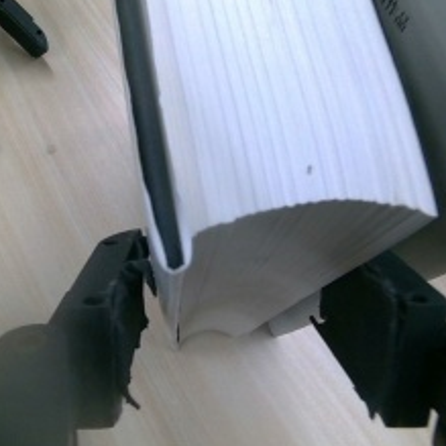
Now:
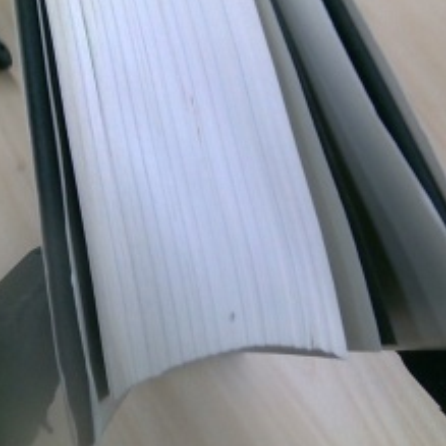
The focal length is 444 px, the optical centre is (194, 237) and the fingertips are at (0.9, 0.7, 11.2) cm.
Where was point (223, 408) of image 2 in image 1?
[257, 399]
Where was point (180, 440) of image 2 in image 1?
[212, 431]
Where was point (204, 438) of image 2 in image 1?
[238, 430]
